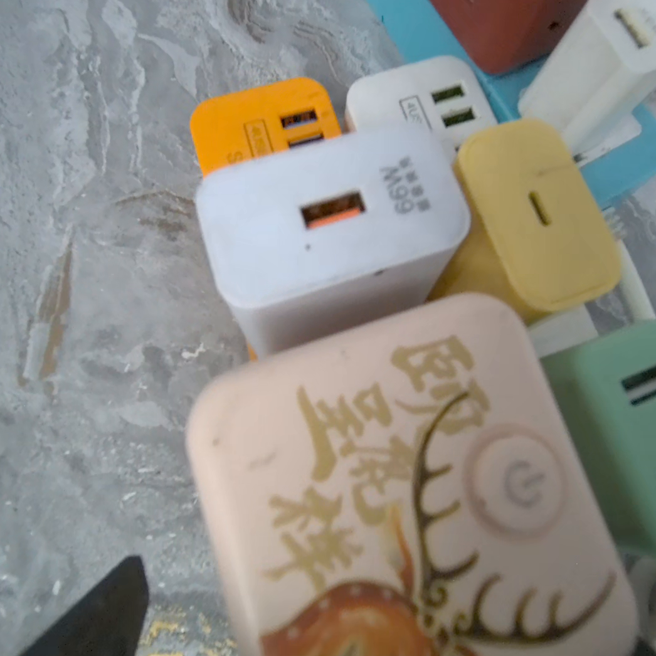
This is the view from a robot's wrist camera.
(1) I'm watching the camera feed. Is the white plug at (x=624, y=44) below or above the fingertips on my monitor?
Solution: The white plug at (x=624, y=44) appears above the fingertips in the picture.
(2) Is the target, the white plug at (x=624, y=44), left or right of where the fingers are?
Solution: Looks like right.
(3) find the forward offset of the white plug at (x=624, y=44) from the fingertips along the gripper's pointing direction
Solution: Around 7.5 cm forward.
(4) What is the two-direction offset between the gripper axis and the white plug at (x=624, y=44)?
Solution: It's 7.6 cm right and 10.5 cm up.
